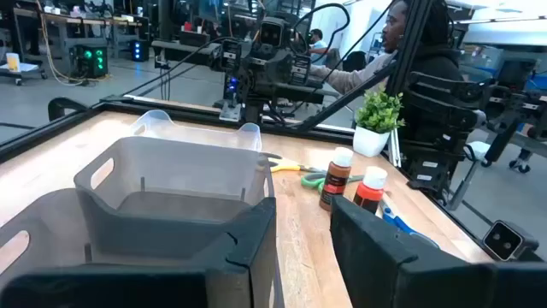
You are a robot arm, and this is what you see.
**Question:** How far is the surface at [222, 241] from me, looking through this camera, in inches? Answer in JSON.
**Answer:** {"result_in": 2.7}

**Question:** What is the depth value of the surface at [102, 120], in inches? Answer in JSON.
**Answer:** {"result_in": 24.0}

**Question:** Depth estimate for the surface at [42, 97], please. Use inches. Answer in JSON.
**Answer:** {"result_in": 122.5}

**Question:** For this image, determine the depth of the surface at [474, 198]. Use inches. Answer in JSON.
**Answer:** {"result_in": 108.0}

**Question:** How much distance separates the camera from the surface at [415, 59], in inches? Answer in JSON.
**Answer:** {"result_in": 31.0}

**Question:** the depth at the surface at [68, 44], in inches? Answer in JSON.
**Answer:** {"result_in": 143.3}

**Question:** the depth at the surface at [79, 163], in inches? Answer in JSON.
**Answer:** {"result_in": 17.0}

